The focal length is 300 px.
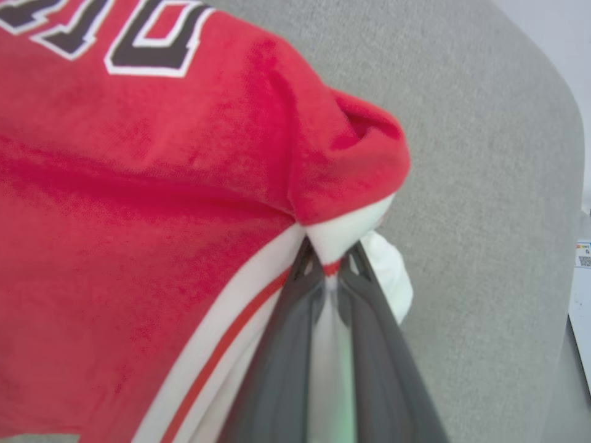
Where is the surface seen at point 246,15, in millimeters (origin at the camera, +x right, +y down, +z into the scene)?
(-24, -101, 147)

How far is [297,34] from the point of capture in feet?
0.514

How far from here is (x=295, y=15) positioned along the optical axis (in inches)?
6.19

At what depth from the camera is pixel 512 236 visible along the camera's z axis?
21.6cm

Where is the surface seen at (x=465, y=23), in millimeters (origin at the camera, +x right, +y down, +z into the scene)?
(135, -159, 220)

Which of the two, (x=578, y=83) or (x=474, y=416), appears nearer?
(x=474, y=416)

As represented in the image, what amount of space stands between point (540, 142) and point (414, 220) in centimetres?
18.0

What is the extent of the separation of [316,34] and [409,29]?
0.076m

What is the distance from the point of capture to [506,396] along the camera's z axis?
0.663ft

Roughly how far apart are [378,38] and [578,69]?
419 mm

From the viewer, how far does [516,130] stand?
231 mm

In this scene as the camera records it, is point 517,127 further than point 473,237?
Yes

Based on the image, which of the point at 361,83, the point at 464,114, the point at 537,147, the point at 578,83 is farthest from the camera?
the point at 578,83

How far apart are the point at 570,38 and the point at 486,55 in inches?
10.39

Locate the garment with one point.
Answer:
(87, 202)

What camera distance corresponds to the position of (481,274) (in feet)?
0.651

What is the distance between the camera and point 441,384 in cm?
17.9

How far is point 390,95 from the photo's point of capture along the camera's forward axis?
17.7 cm
